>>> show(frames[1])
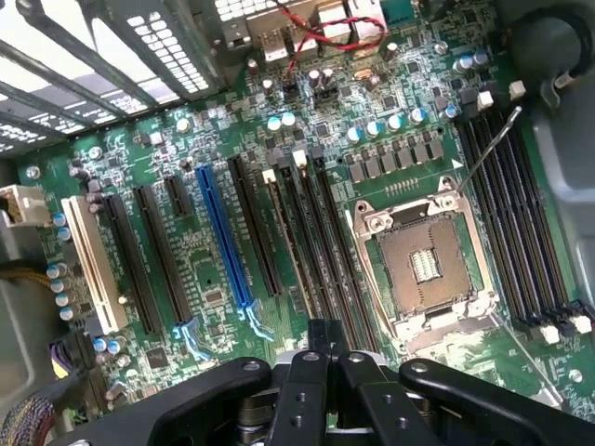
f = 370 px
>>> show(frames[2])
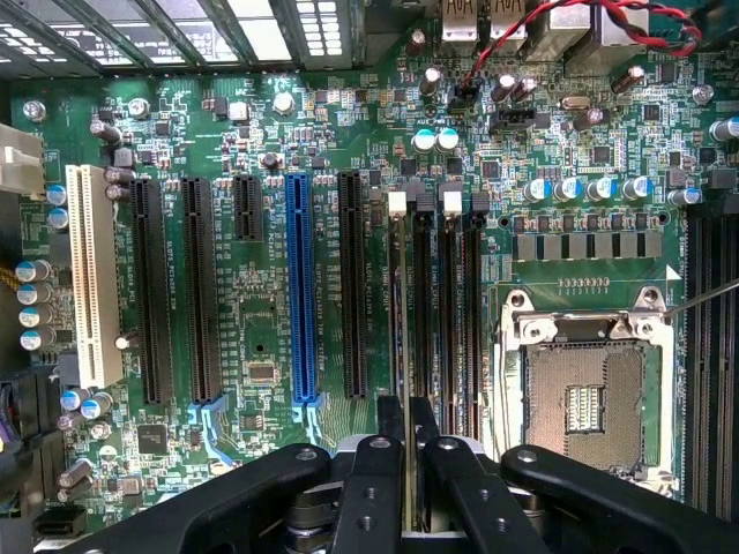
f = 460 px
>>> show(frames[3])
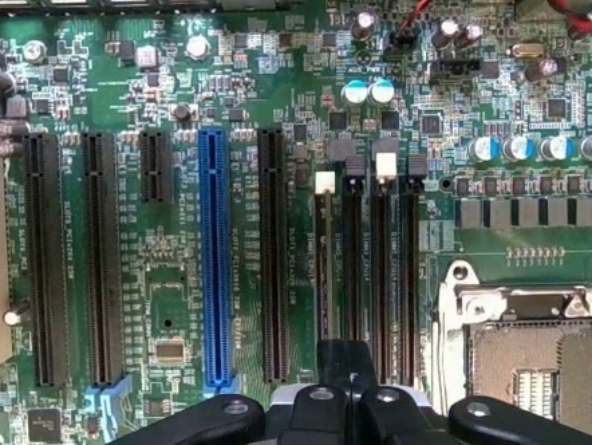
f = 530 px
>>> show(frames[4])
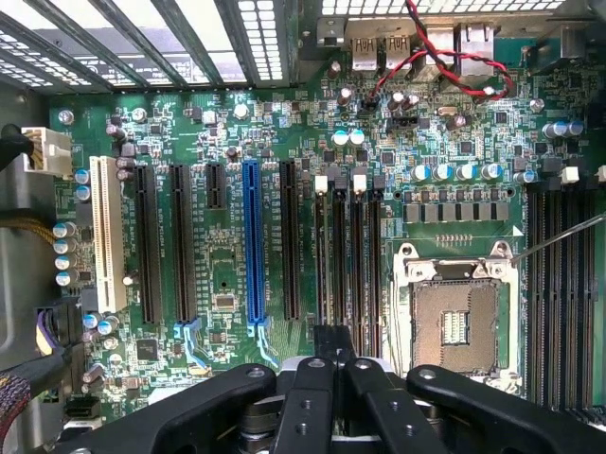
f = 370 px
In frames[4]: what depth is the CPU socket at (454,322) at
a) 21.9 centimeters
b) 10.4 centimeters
a

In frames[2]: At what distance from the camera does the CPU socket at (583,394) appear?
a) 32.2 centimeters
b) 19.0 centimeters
b

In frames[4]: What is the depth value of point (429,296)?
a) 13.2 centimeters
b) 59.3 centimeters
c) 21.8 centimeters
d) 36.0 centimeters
c

